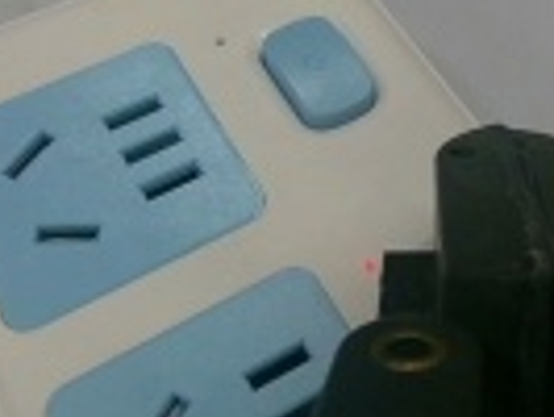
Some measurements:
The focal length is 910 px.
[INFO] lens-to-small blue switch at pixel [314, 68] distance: 0.128 m
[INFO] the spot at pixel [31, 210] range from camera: 0.122 m
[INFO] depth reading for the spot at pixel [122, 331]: 0.112 m
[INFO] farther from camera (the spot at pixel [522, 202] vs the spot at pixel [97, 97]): the spot at pixel [97, 97]
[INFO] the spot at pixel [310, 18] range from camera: 0.133 m
